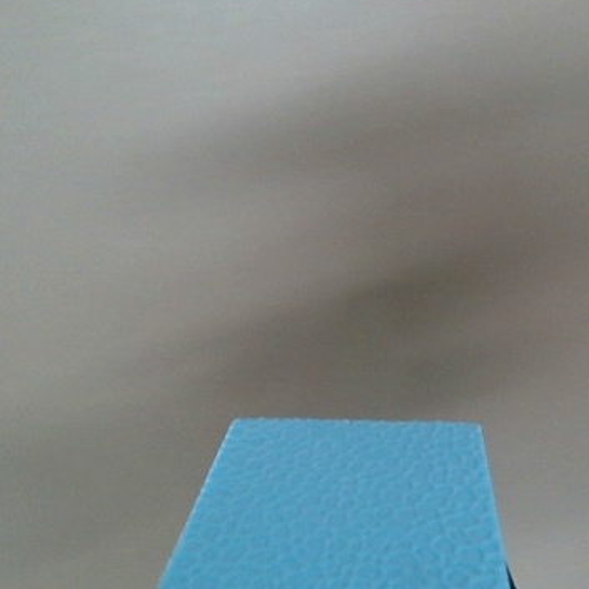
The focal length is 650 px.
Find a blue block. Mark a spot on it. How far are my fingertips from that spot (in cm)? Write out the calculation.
Where the fingertips would meet: at (351, 560), depth ≈ 16.4 cm
Blue block: at (332, 579), depth ≈ 11.0 cm
Ahead = object depth - fingertip depth = 11.0 - 16.4 = -5.4 cm
Right of the fingertips ≈ 0.0 cm
Down from the fingertips ≈ -1.7 cm
Distance = √(ahead² + right² + down²) = √((-5.4)² + 0.0² + (-1.7)²) = 5.7 cm
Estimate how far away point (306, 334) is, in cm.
29.4
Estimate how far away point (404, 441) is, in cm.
14.8
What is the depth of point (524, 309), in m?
0.297
